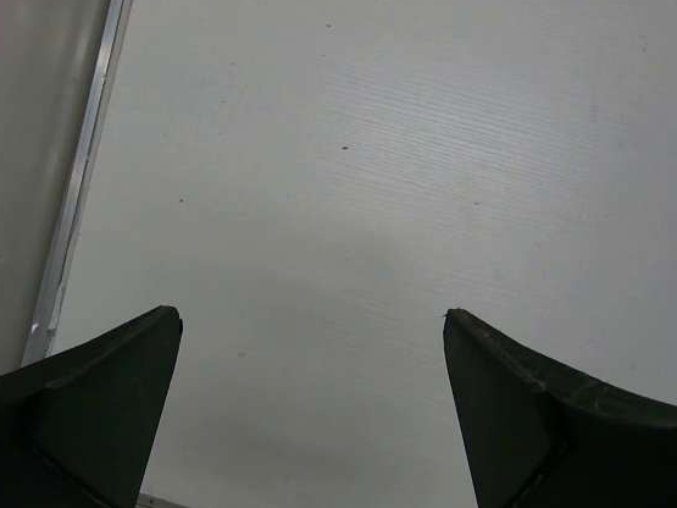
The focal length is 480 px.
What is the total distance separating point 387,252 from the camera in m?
0.37

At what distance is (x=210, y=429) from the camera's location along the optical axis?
37.9cm

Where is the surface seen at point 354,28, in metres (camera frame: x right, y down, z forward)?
(0.012, -0.174, 0.372)

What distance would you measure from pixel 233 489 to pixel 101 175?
275mm

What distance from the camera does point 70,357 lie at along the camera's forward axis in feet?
0.32

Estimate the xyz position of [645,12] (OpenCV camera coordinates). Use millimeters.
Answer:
(230, -180, 364)

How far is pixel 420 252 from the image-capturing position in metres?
0.37

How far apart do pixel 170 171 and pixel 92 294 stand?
11.9 centimetres

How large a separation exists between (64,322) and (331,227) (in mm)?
233

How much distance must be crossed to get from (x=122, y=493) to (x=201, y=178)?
0.30 metres

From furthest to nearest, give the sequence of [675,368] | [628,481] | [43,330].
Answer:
[43,330] → [675,368] → [628,481]

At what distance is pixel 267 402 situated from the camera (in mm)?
377

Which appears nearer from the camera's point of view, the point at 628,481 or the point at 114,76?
the point at 628,481

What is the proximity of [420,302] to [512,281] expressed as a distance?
72 millimetres

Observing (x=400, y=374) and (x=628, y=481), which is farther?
(x=400, y=374)

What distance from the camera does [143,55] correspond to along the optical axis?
0.38 m

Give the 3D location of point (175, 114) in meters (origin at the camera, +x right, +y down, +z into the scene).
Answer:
(-0.130, -0.111, 0.379)

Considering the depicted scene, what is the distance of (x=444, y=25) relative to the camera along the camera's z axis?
37.0cm

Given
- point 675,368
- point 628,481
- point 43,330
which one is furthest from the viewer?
point 43,330

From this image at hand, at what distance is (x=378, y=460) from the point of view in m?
0.37

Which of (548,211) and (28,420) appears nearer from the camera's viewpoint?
(28,420)

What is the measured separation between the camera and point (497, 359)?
0.10 metres

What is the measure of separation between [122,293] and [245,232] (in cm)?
11.3
